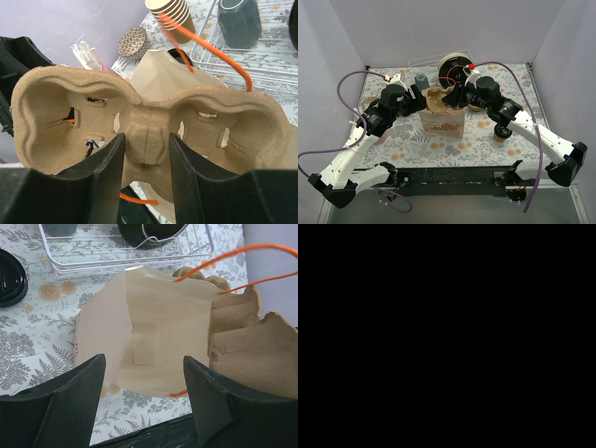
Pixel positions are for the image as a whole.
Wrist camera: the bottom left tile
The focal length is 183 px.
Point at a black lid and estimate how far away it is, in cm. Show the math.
Location: (9, 278)
Opposite edges: (13, 257), (13, 304)
Span in the image = 304 − 257 = 47 px
True span ≈ 7.9 cm
Distance = focal length × true span / span in the image = 183 × 7.9 / 47 = 30.8 cm
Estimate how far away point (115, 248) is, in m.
0.460
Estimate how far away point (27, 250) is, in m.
0.365
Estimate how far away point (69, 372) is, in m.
0.103
